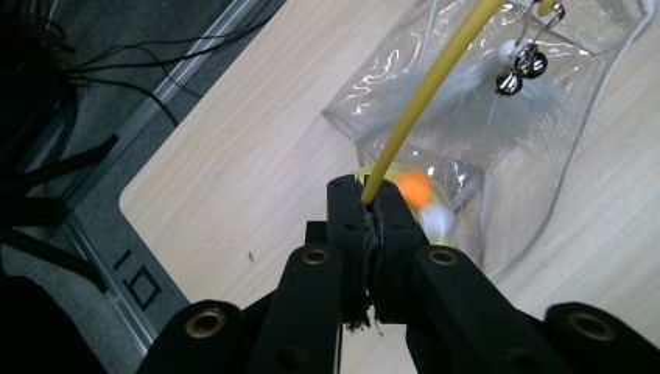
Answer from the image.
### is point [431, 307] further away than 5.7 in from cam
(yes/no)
no

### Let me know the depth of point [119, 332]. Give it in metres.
about 1.244 m

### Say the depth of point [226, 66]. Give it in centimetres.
about 122.0 cm

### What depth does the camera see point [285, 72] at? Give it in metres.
about 0.465 m

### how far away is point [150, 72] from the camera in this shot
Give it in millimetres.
about 1309 mm

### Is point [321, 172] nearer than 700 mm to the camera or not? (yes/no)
yes

